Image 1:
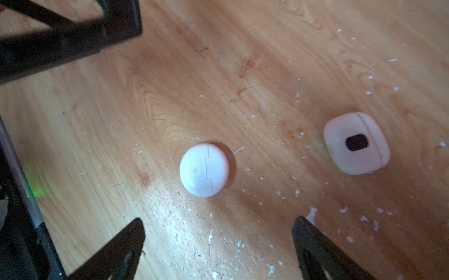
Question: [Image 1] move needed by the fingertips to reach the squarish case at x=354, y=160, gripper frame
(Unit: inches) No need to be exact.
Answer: 5 right / 0 up / 2 forward

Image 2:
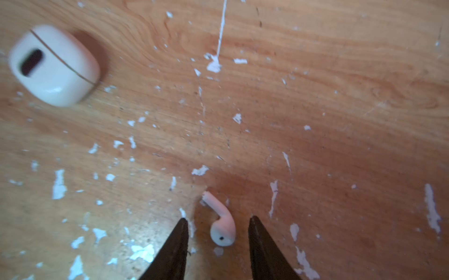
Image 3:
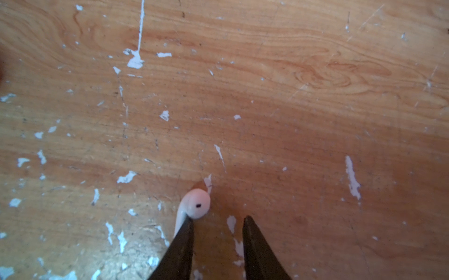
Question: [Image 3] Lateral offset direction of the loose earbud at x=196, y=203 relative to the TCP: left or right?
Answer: left

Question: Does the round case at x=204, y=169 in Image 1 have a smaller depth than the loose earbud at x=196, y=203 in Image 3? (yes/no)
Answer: No

